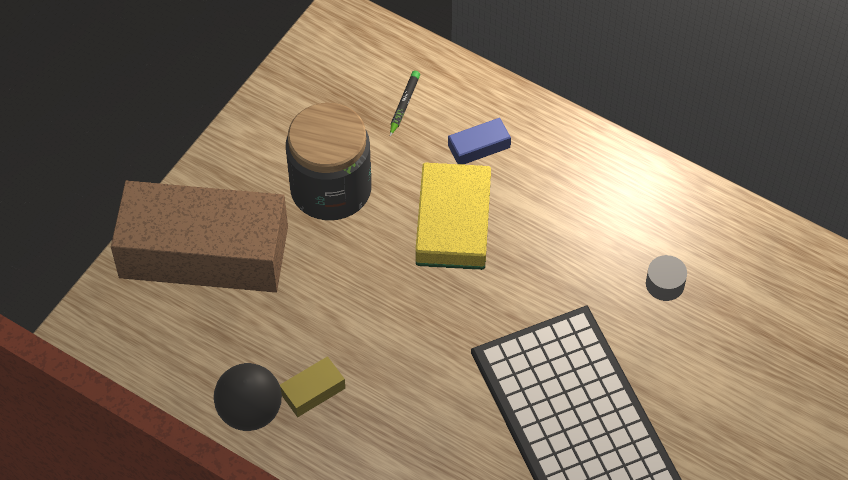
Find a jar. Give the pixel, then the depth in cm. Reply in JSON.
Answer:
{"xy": [328, 161], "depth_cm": 197.9}

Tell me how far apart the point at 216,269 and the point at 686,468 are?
51.3 cm

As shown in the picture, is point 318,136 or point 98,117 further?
point 98,117

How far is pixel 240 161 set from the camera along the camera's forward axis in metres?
2.105

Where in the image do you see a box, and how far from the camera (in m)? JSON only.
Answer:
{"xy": [200, 236], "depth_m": 1.980}

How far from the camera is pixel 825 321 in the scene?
1999 millimetres

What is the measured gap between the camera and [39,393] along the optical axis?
1413 millimetres

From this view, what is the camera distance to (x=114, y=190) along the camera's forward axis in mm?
3156

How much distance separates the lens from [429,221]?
79.87 inches

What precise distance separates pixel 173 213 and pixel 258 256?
103 millimetres

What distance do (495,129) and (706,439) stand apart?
0.412 m

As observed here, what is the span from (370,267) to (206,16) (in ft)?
4.620

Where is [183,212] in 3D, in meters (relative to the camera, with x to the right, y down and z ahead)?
(-0.246, -0.028, 1.995)

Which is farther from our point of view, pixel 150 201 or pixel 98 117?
pixel 98 117

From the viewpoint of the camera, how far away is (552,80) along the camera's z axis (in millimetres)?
2673

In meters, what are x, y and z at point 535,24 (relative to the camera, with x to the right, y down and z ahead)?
(0.148, -0.287, 2.596)

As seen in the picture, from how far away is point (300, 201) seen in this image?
204.9 cm

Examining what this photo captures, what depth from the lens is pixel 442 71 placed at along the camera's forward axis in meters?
2.168
